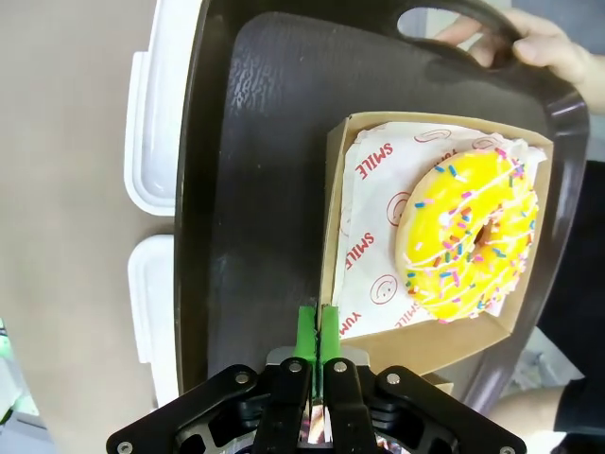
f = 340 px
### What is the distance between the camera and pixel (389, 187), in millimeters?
About 146 mm

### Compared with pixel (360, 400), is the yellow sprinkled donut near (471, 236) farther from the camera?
Yes

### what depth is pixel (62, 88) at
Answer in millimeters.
About 306 mm

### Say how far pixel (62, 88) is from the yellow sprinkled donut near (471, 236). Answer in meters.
About 0.430 m

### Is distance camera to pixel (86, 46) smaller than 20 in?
Yes

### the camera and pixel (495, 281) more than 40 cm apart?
No

